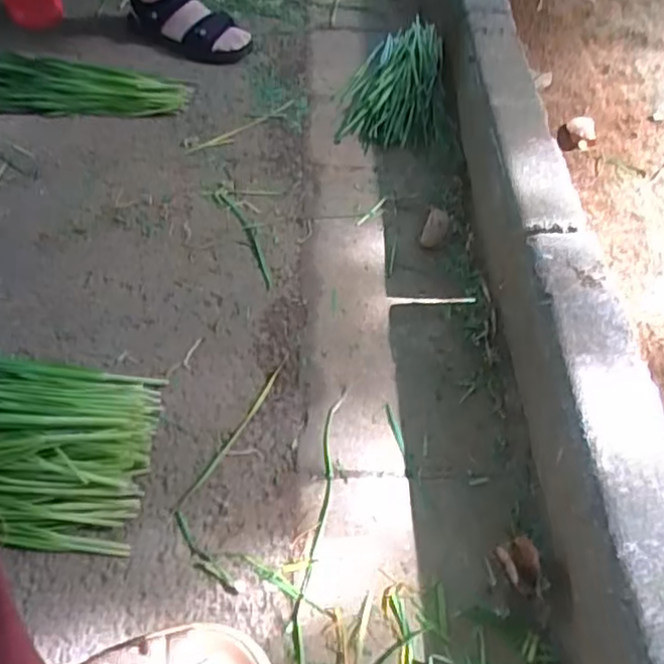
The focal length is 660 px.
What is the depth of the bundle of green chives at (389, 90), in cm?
113.0
